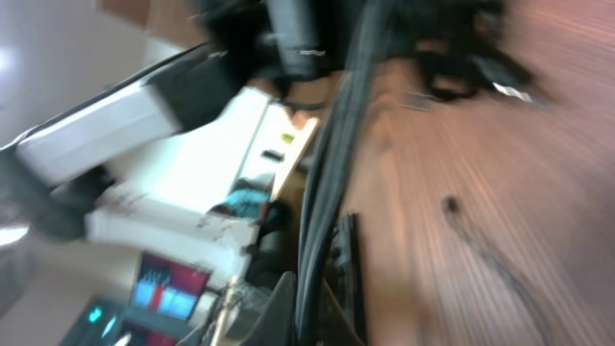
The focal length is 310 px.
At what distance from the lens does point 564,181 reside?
0.744ft

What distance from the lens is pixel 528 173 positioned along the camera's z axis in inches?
10.15

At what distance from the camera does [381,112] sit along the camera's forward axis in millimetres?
639

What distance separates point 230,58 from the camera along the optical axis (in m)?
0.253

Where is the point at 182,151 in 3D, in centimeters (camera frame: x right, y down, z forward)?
(-116.8, -20.2, 297.6)

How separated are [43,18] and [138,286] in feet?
7.123

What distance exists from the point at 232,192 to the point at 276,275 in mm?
2645

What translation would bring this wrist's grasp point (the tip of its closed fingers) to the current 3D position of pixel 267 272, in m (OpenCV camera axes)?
(-0.044, 0.086, 0.283)

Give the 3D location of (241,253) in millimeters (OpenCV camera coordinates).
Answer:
(-77, 99, 383)

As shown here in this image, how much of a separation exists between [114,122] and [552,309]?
1.240 ft

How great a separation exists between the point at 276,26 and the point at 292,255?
0.299 meters

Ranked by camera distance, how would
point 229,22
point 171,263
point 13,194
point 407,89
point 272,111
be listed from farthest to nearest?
point 272,111 → point 171,263 → point 407,89 → point 13,194 → point 229,22

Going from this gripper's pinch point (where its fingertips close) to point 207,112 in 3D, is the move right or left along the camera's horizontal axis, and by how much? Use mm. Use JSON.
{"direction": "left", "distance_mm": 84}

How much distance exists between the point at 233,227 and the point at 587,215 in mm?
352

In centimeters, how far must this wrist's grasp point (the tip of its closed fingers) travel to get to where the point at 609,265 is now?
20.2

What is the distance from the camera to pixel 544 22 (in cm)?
30.8

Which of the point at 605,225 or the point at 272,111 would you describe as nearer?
the point at 605,225

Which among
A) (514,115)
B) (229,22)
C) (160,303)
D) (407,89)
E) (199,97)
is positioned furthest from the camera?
(160,303)

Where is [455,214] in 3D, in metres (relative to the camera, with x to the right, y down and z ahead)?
(0.156, 0.044, 0.319)

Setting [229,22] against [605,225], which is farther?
[229,22]

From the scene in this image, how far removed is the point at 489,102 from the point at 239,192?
103.98 inches

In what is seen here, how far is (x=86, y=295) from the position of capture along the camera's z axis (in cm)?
315.8

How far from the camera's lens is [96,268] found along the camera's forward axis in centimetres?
324.5

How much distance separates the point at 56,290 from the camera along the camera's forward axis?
3.105 m

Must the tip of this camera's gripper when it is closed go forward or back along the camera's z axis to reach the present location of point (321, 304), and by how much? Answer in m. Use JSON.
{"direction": "back", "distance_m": 0.024}

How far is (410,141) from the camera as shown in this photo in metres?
0.473

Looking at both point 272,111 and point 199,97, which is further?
point 272,111
